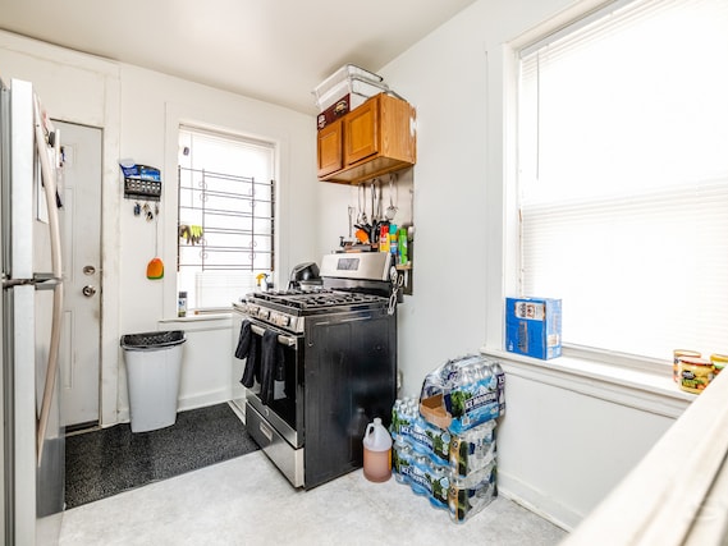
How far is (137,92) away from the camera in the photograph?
8.94ft

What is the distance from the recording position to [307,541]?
1528 mm

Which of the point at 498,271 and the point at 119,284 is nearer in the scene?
the point at 498,271

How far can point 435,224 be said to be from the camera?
7.59 ft

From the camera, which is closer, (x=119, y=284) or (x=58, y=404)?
(x=58, y=404)

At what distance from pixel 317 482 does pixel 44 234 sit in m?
1.71

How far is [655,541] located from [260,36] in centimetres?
290

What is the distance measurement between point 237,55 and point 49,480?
2.72m

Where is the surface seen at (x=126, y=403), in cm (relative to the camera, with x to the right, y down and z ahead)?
(-189, 104, 271)

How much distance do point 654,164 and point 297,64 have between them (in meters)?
2.40

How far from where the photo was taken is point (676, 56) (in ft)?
4.75

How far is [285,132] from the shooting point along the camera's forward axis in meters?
3.43

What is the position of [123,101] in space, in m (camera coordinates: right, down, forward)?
(-1.89, -1.34, 2.67)

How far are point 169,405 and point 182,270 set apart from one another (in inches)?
44.4

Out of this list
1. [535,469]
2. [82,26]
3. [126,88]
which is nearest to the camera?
[535,469]

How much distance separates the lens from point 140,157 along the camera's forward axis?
2.73 meters

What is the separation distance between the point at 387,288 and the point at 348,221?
3.40ft

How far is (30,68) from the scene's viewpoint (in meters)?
2.35

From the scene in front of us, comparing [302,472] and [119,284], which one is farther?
[119,284]

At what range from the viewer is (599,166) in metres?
1.68

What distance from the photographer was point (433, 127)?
2311 millimetres

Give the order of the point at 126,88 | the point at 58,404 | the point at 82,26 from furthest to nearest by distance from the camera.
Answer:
the point at 126,88 → the point at 82,26 → the point at 58,404

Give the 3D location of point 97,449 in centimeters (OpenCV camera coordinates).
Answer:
(-178, 118, 228)
